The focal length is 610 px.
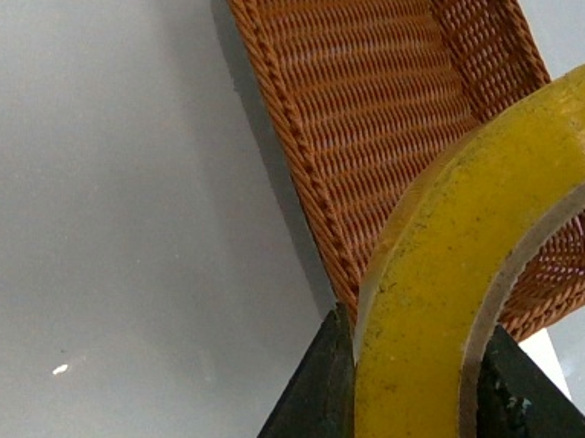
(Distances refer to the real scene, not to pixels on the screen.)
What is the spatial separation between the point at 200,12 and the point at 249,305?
0.664ft

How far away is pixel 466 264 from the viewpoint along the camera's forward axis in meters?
0.083

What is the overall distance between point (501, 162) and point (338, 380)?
1.48 inches

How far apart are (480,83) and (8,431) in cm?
39.2

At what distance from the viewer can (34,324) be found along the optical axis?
32.2 centimetres

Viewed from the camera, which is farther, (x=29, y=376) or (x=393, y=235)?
(x=29, y=376)

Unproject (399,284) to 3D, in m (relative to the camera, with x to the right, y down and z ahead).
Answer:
(0.015, 0.009, 0.084)

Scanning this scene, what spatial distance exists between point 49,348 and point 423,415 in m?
0.279

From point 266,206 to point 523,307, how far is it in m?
0.177

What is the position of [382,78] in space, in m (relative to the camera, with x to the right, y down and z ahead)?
(0.068, -0.105, 0.448)

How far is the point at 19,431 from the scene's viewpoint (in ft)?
1.001

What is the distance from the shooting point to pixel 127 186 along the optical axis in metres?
0.363

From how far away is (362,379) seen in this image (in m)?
0.085

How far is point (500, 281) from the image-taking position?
0.273 ft

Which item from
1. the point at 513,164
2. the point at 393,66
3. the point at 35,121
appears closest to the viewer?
the point at 513,164

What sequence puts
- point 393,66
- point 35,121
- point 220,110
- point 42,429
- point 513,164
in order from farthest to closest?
point 393,66 > point 220,110 > point 35,121 > point 42,429 > point 513,164

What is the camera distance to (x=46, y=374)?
318mm

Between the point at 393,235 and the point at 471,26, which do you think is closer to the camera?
the point at 393,235

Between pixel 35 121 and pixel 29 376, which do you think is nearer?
pixel 29 376

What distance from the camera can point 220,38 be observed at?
0.419 meters

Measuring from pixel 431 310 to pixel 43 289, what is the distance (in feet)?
0.942

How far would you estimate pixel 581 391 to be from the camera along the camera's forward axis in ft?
1.512

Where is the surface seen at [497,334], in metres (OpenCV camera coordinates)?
(0.031, 0.018, 0.090)
